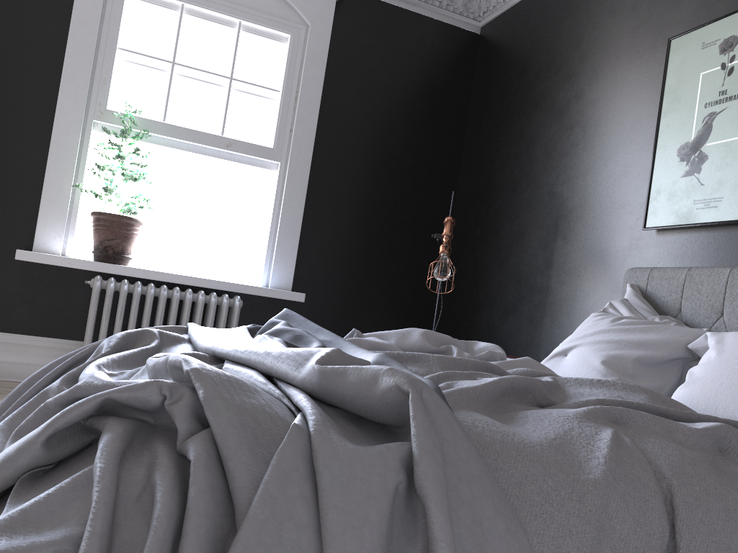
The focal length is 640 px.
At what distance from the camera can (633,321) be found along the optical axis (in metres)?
2.77

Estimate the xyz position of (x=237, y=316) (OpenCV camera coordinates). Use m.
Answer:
(-0.96, 0.20, 4.64)

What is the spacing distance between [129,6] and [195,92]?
2.41 feet

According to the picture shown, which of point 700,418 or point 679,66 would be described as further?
point 679,66

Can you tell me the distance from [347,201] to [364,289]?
2.44ft

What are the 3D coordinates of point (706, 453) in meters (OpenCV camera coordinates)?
(0.78, 0.38, 1.48)

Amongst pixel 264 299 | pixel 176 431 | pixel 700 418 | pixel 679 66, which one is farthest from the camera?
pixel 264 299

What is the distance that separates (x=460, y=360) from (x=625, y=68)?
106 inches

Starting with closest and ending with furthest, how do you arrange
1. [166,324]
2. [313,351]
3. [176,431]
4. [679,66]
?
[176,431] < [313,351] < [679,66] < [166,324]

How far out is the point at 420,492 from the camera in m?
0.92

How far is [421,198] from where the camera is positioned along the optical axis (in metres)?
5.58

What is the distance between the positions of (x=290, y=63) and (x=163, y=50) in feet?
3.13

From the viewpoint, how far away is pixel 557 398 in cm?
199

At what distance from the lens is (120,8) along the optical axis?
457cm

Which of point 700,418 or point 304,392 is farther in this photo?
point 700,418

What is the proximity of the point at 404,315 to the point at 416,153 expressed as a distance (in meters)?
1.41

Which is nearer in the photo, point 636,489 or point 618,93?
point 636,489

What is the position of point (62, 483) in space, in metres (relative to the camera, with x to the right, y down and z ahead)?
(-0.43, 0.27, 0.90)

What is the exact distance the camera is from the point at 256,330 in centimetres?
233

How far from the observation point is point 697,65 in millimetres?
3329

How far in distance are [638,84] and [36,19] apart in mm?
4041

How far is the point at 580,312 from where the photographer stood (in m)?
3.95

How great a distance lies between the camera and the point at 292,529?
0.86 metres
